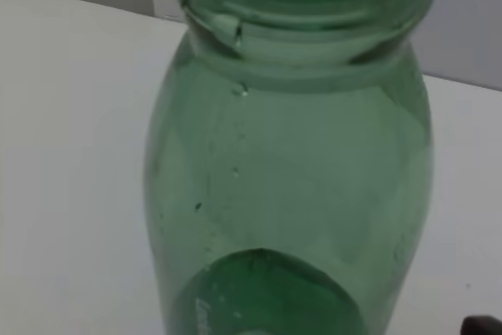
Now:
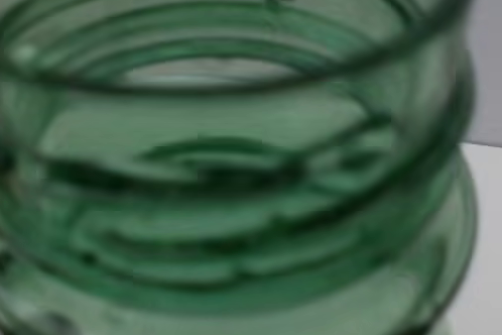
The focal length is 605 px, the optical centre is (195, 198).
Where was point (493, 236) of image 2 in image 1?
[459, 155]
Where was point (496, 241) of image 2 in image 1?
[461, 159]
